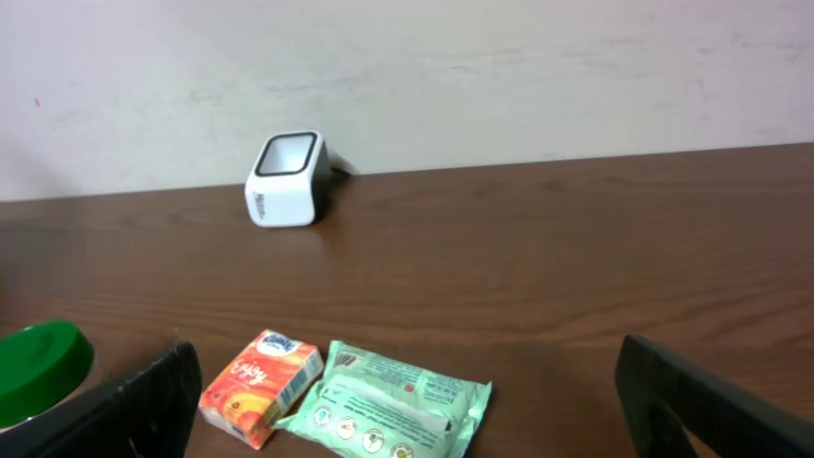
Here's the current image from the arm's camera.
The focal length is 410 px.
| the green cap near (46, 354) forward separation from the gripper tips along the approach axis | 124 mm |
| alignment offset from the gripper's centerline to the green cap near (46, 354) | Left by 222 mm, down by 105 mm |
